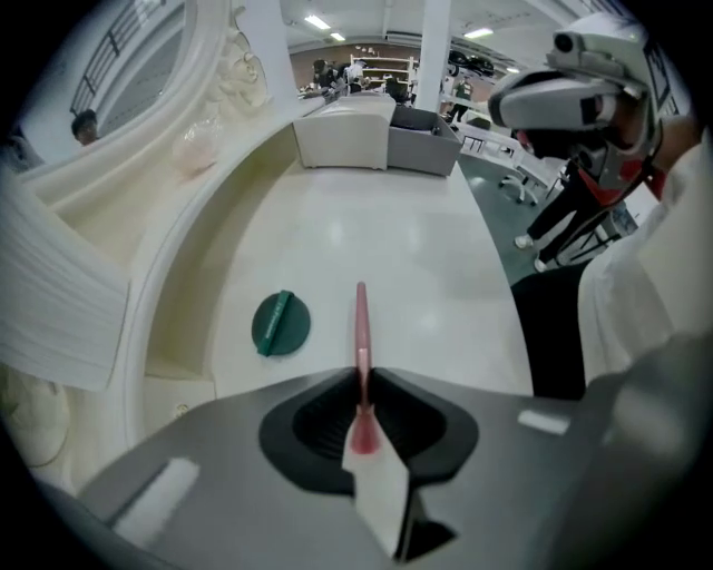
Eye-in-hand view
1. whether pixel (x=299, y=165) is farther from the viewer than the slim pink makeup stick at (x=362, y=324)
Yes.
2. which of pixel (x=309, y=184) and the round dark green compact at (x=281, y=324) does the camera see from farther away
Pixel (x=309, y=184).
3. Out of pixel (x=377, y=352) and pixel (x=389, y=159), which one is the farther away?
Pixel (x=389, y=159).
